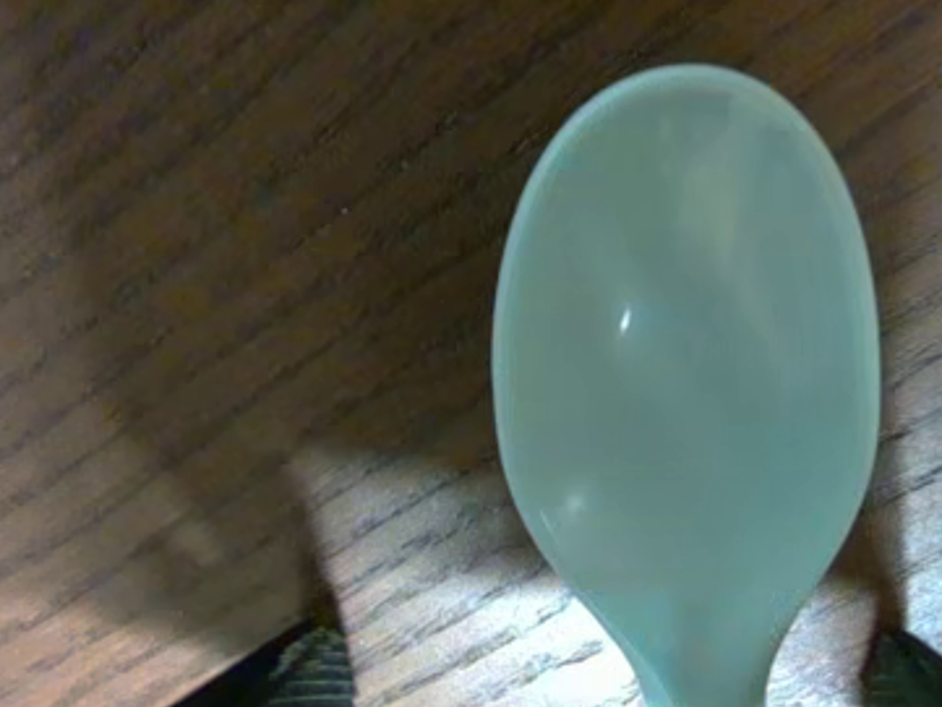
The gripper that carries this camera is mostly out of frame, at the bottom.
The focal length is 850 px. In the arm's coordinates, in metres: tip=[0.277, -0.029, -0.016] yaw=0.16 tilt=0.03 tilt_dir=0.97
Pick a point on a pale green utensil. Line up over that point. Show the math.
Pale green utensil: at (640, 431)
Spot straight below the gripper: (593, 685)
Gap right in the picture ≈ 0.004 m
Gap up in the picture ≈ 0.038 m
Picture right, in the arm's axes = (cos(yaw), sin(yaw)) = (cos(0.16), sin(0.16)) = (0.987, 0.159)
Picture up, in the arm's axes = (-sin(yaw), cos(yaw)) = (-0.159, 0.987)
Move = gap right × picture right + gap up × picture up = 0.004 × (0.987, 0.159) + 0.038 × (-0.159, 0.987) = (-0.002, 0.038) m
New position = tip + move = (0.277, -0.029) + (-0.002, 0.038) = (0.275, 0.009) m
Distance to move = √((-0.002)² + 0.038²) = 0.038 m
Lined up before moving (within 0.02 m)? 0.038 ≥ 0.02, so no
